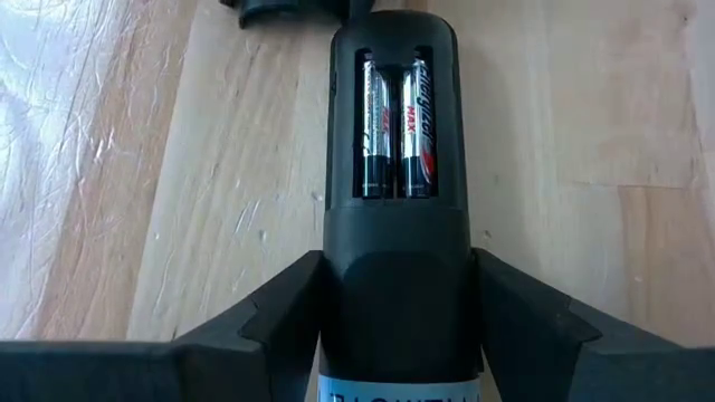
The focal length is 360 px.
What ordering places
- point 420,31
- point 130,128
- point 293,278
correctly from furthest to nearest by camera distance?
point 130,128 → point 420,31 → point 293,278

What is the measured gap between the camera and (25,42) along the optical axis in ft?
0.462

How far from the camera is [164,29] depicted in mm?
140

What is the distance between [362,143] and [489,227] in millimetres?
51

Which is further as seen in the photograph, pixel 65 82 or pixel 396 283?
pixel 65 82

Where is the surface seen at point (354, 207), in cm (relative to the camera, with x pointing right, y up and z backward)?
(-0.1, -0.1, -9.3)

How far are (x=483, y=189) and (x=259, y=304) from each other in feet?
0.270

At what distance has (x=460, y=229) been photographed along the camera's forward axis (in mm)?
93

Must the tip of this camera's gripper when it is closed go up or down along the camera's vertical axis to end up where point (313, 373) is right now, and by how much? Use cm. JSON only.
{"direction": "down", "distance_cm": 3.0}

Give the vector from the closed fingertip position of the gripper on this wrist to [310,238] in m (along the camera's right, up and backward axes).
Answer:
(-0.026, 0.008, -0.008)

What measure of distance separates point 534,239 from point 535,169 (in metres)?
0.024

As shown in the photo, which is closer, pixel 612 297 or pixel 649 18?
pixel 612 297

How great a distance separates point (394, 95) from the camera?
103 mm

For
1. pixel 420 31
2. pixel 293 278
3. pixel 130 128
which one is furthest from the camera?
pixel 130 128

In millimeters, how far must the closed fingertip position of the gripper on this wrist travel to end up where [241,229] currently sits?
51

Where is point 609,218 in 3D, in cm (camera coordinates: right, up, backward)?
(8.1, -0.5, -11.7)

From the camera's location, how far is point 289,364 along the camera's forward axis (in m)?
0.074

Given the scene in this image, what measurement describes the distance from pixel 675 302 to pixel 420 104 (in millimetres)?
99

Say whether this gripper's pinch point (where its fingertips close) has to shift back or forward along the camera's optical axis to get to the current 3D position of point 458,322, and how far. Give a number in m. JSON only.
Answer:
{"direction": "back", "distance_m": 0.023}

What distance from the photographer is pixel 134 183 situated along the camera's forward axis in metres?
0.124

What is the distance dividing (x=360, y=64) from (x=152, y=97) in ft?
0.268

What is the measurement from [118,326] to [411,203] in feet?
0.323

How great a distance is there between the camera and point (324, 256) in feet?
0.318

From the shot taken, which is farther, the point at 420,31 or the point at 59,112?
the point at 59,112

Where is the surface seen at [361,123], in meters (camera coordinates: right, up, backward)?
(0.000, 0.023, -0.101)

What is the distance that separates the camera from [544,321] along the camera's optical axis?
0.068 meters

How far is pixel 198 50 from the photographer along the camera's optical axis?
0.137 metres
